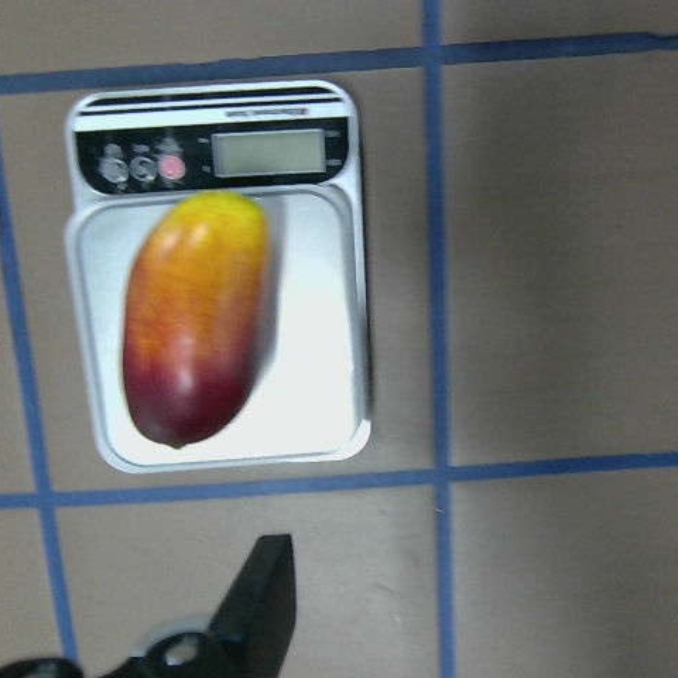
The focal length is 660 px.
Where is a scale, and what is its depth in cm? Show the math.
Position in the image: (273, 141)
Edges: (206, 87), (228, 465)
Apparent size = √((228 − 206)² + (465 − 87)²) = 379 px
Real size ≈ 20.2 cm
Distance = focal length × real size / apparent size = 660 × 20.2 / 379 = 35.2 cm
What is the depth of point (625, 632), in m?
0.412
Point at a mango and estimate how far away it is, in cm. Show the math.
Position in the image: (191, 353)
Edges: (188, 442), (201, 193)
Apparent size = √((201 − 188)² + (442 − 193)²) = 249 px
Real size ≈ 12.1 cm
Distance = focal length × real size / apparent size = 660 × 12.1 / 249 = 32.1 cm
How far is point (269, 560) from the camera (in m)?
0.123
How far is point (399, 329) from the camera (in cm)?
36.3
